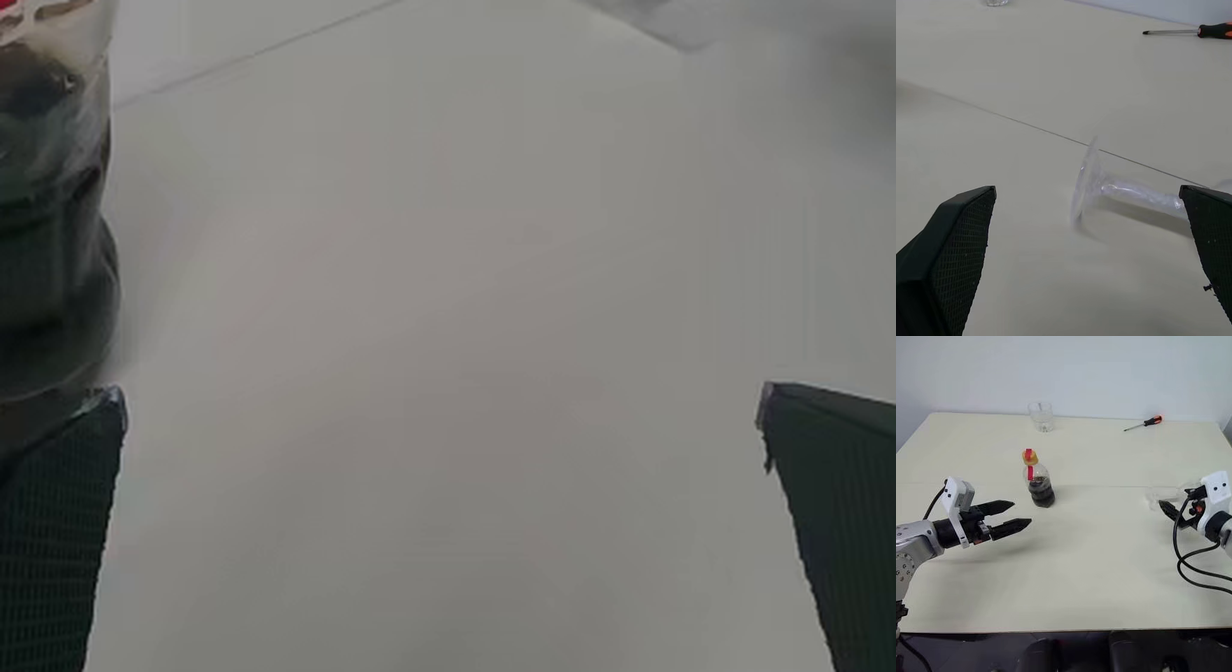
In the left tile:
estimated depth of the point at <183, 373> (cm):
22
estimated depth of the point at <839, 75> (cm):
41
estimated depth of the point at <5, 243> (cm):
17
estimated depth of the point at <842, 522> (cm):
9
